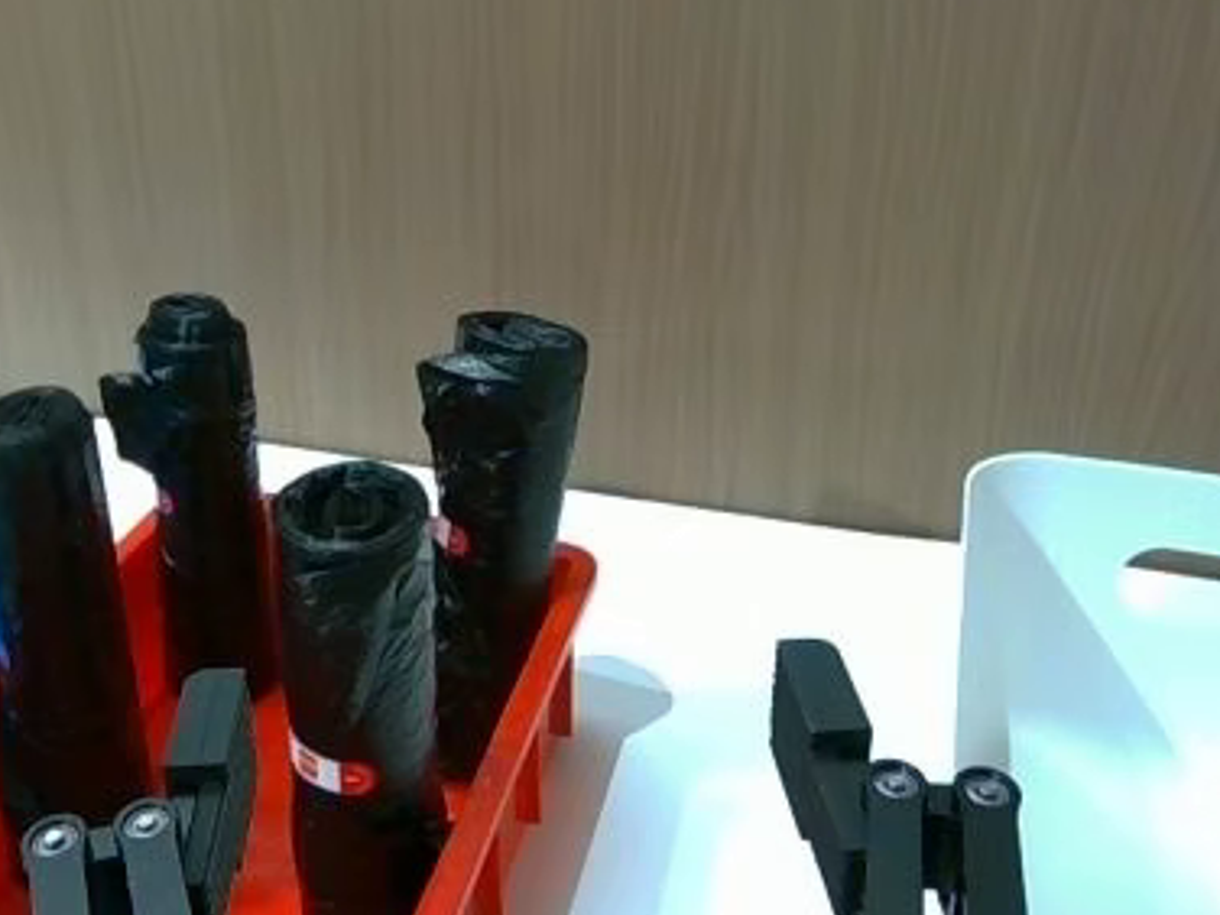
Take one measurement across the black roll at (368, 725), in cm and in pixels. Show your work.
Real span ≈ 3.7 cm
Edge pixels: (292, 729), (431, 722)
Apparent span = √((431 − 292)² + (729 − 722)²) = 139 px
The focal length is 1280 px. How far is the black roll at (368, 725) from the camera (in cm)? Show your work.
Depth = focal length × real span / apparent span = 1280 × 3.7 / 139 = 34.1 cm
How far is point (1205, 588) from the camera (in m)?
0.449
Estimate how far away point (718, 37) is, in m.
0.564
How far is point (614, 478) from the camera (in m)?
0.663
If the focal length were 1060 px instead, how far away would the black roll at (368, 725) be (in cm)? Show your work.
Depth = focal length × real span / apparent span = 1060 × 3.7 / 139 = 28.2 cm
